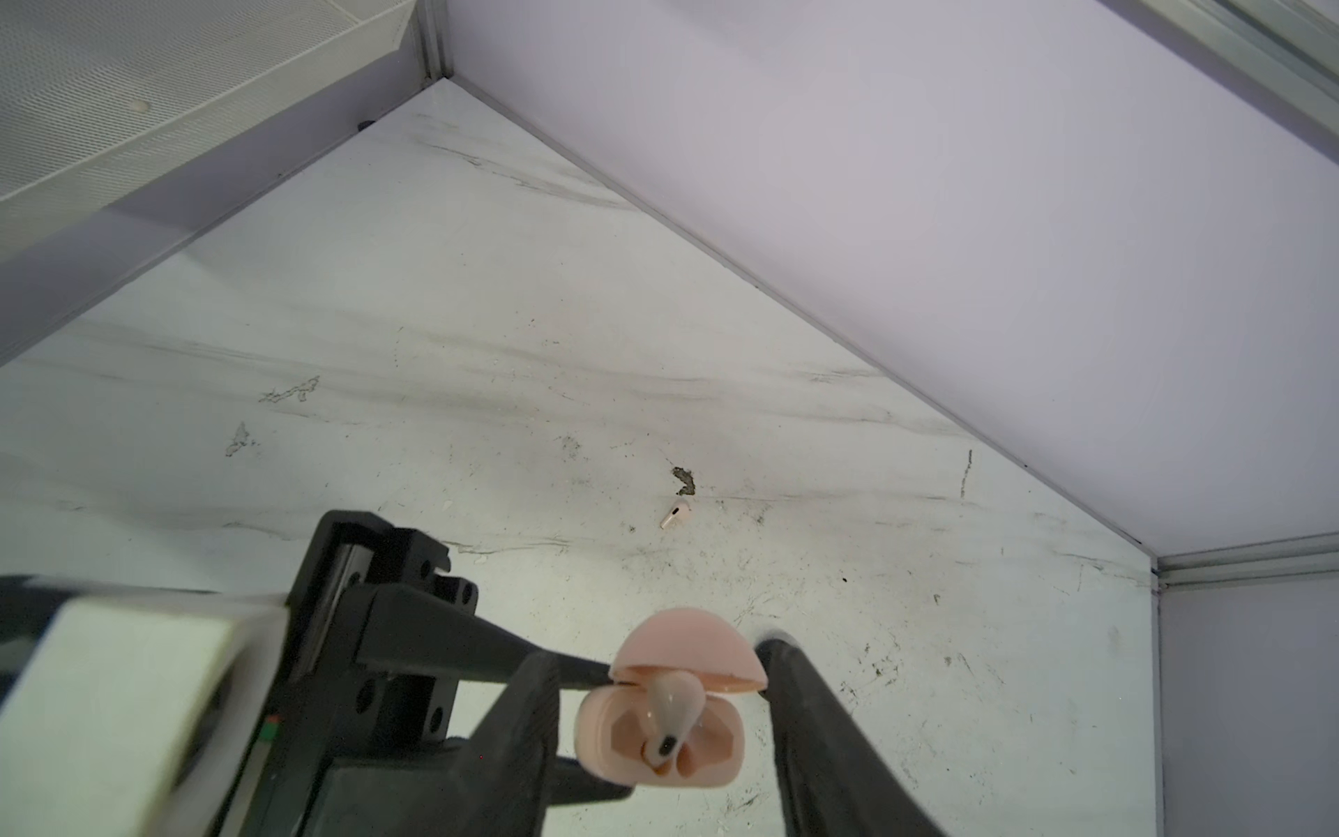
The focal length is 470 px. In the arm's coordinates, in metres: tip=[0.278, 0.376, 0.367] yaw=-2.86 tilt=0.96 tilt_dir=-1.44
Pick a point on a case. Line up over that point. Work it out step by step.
Case: pixel (602, 739)
Spot straight below the gripper: (634, 675)
Error right in the picture ≈ -0.008 m
Error up in the picture ≈ -0.013 m
Picture right, in the arm's axes = (cos(yaw), sin(yaw)) = (cos(-2.86), sin(-2.86)) = (-0.961, -0.278)
Picture up, in the arm's axes = (-sin(yaw), cos(yaw)) = (0.278, -0.961)
Move = error right · picture right + error up · picture up = -0.008 · (-0.961, -0.278) + (-0.013) · (0.278, -0.961) = (0.004, 0.015) m
New position = tip + move = (0.278, 0.376) + (0.004, 0.015) = (0.282, 0.391) m
Distance to move = √(0.004² + 0.015²) = 0.016 m
Lined up already (within 0.02 m)? 0.016 < 0.02, so yes
